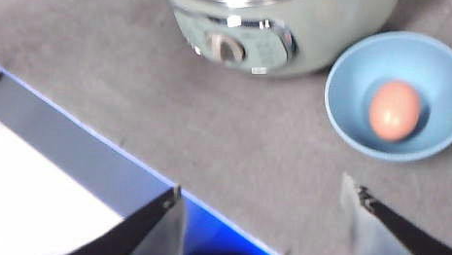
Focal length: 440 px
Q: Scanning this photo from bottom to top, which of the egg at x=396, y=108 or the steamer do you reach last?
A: the steamer
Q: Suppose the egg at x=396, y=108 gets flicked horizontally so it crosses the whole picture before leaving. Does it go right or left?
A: left
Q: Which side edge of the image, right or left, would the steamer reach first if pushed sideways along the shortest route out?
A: right
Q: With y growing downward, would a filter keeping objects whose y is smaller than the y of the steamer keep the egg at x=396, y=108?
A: no
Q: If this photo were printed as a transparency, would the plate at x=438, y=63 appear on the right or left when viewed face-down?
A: left
